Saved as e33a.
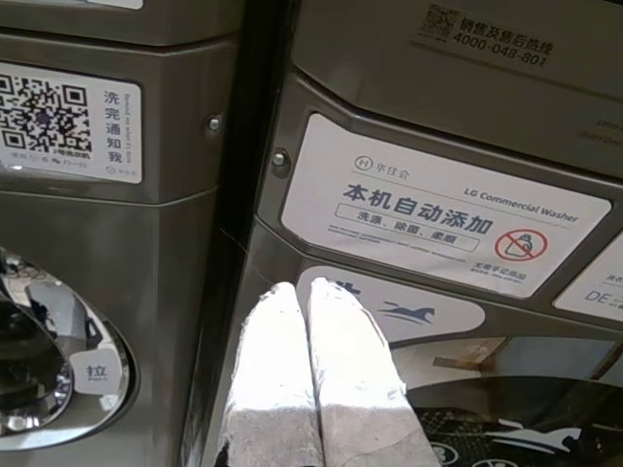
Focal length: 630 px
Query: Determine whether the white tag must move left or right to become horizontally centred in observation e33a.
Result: Left
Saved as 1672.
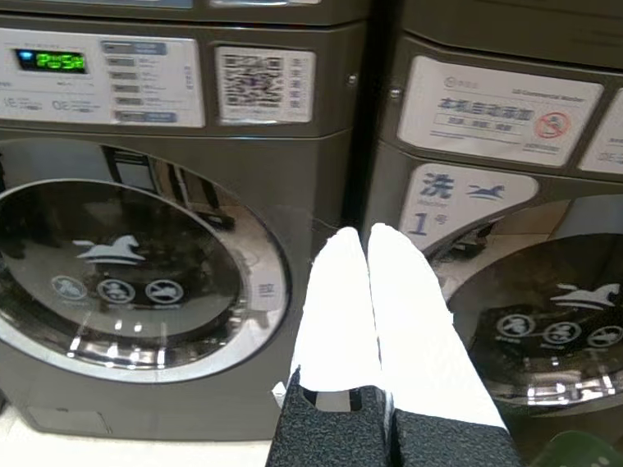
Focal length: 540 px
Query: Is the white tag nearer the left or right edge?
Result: Right
